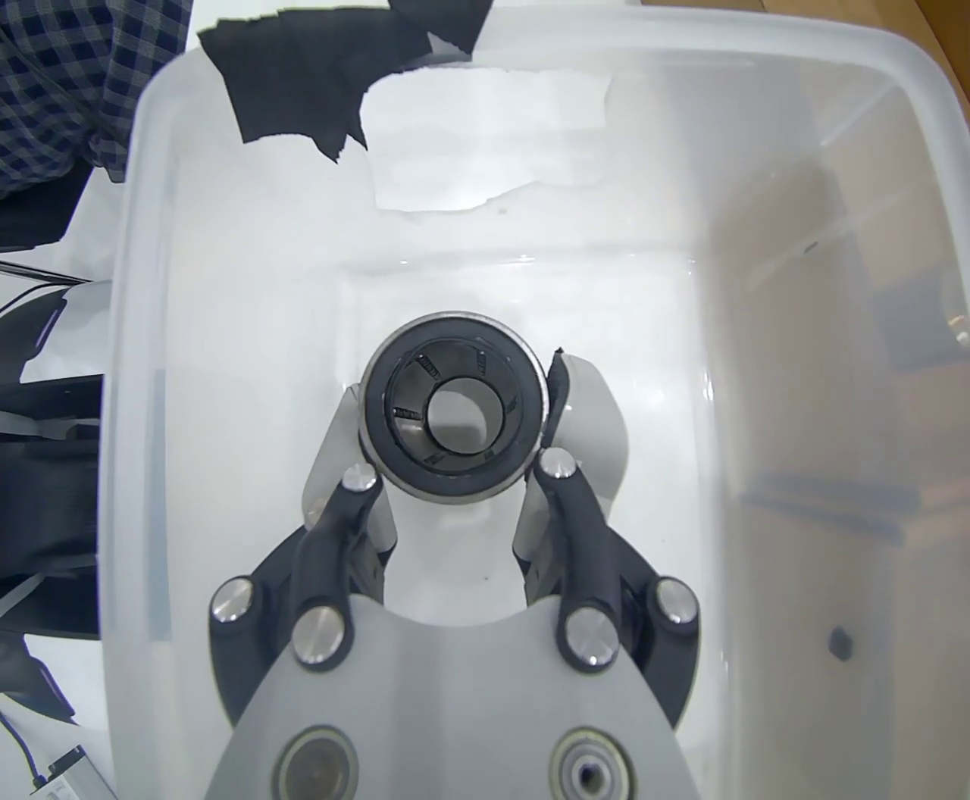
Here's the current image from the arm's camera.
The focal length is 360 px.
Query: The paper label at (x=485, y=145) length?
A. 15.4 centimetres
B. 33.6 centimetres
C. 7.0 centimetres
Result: C
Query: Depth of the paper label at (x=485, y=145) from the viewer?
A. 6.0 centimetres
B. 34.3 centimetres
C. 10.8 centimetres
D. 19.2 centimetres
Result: C
